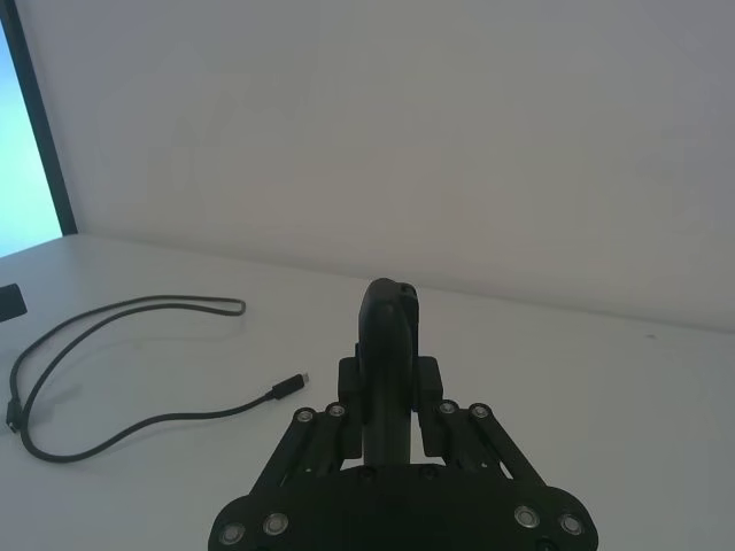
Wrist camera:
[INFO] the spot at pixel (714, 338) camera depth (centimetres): 55.6
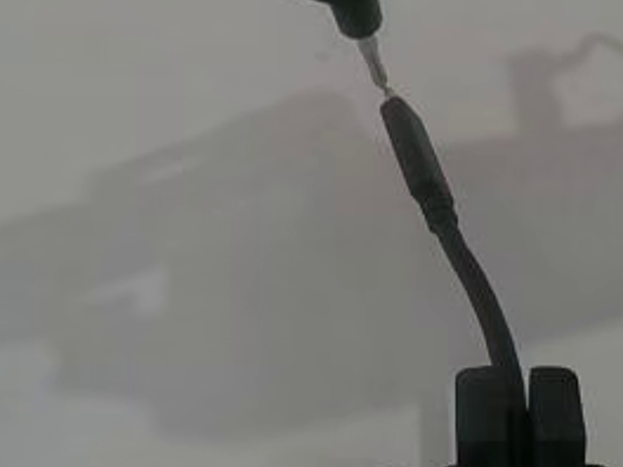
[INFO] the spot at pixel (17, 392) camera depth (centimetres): 27.0
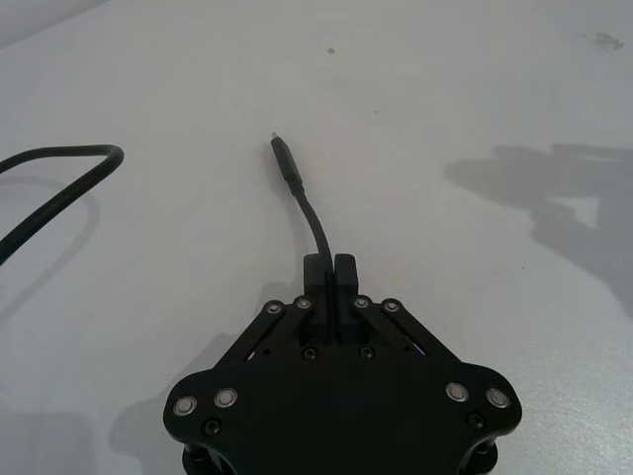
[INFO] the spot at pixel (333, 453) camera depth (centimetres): 8.9
